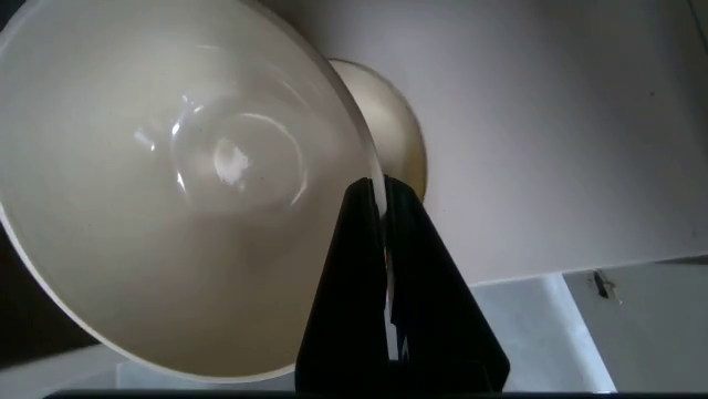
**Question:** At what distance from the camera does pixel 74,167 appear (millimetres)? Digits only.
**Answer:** 162

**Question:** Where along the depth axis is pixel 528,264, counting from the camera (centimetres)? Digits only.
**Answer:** 23.3

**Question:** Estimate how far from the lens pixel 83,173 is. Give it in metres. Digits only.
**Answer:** 0.165

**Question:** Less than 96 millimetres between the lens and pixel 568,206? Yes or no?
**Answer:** no

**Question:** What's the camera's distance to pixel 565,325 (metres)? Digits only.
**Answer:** 0.533

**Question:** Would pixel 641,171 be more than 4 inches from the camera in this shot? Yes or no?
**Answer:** yes

